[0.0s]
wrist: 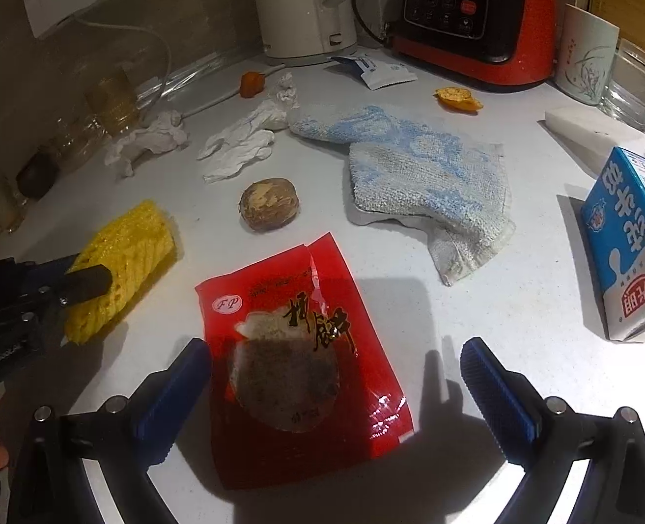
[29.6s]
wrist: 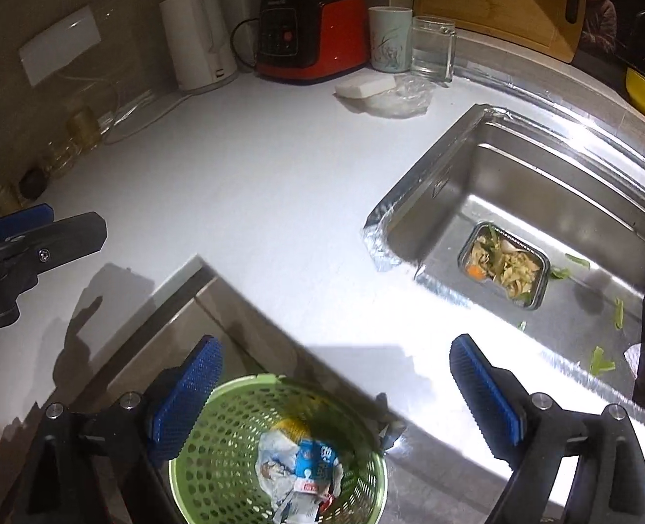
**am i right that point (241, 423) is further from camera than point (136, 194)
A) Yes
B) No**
A

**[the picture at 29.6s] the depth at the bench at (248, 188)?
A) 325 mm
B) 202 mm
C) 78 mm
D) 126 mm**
A

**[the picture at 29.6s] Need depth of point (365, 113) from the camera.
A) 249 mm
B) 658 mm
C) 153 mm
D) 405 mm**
D

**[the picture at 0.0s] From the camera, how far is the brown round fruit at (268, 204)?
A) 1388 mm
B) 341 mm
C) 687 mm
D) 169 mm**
D

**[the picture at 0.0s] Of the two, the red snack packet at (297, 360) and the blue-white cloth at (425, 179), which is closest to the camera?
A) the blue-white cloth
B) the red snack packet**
B

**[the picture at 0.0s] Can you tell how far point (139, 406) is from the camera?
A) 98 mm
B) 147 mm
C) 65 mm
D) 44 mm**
C

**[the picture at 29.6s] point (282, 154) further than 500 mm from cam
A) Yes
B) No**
B

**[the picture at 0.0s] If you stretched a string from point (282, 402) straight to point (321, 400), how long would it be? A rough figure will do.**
18 mm

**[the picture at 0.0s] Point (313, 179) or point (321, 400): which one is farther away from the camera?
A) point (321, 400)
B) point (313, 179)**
B

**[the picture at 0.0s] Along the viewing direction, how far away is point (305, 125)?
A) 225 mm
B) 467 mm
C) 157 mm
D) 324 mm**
A

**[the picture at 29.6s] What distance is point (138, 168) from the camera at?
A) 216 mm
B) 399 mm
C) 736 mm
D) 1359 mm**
B

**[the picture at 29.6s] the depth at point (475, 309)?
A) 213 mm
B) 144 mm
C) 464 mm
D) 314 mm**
A

